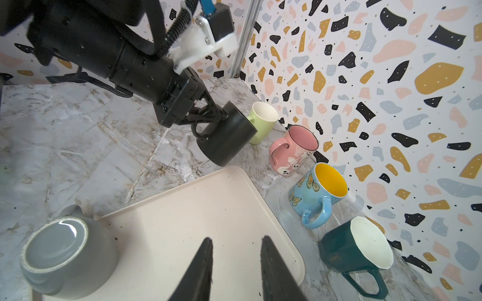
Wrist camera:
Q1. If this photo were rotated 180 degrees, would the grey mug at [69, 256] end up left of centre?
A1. no

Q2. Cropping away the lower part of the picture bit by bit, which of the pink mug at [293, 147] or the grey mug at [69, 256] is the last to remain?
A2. the pink mug

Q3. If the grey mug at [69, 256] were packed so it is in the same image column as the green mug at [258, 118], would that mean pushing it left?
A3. no

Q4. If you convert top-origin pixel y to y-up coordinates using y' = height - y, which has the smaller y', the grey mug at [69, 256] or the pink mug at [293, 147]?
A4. the grey mug

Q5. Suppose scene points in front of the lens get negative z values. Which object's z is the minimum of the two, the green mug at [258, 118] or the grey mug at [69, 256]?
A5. the green mug

